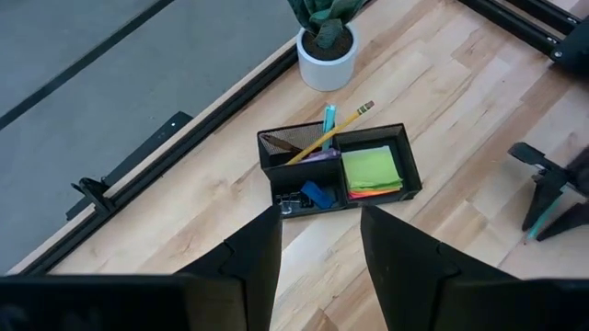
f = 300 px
| the yellow pencil along-axis distance ahead of gripper | 0.255 metres |
| side shift to align with the yellow pencil | 0.067 metres right |
| the blue eraser at 317,196 forward offset from the jaw tips along the gripper's axis | 0.305 metres |
